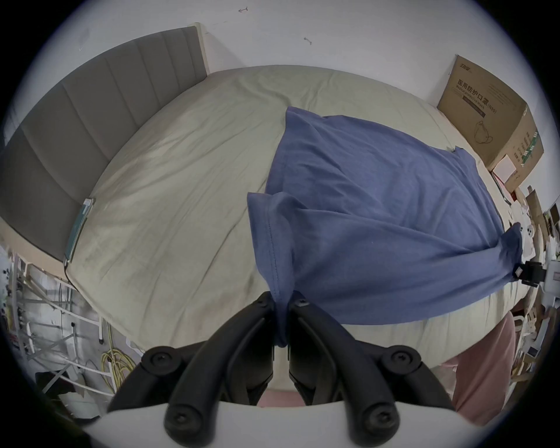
I'd like to know the distance between the point at <262, 285> and the point at <338, 140>. Answer in mm. Reply in plain English. That's roughly 253 mm.
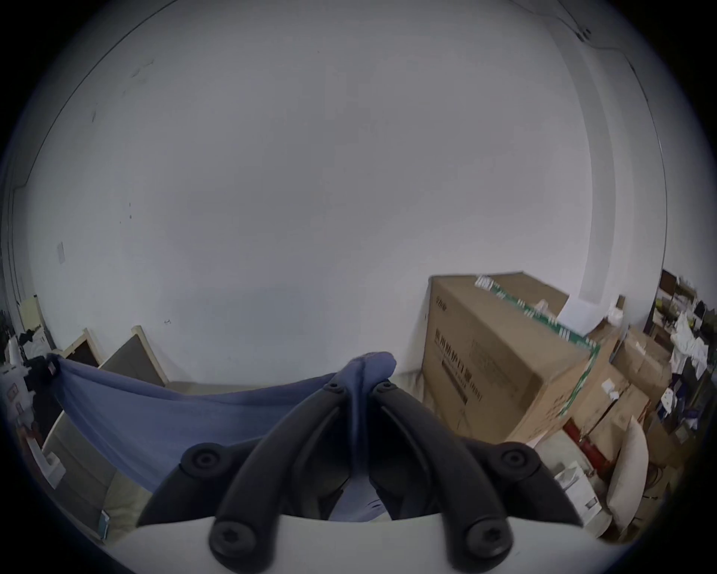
I'd like to know the distance between the point at <216, 186> and the point at <500, 161>. Answer in mm. Reply in plain English. That's roughly 1172 mm.
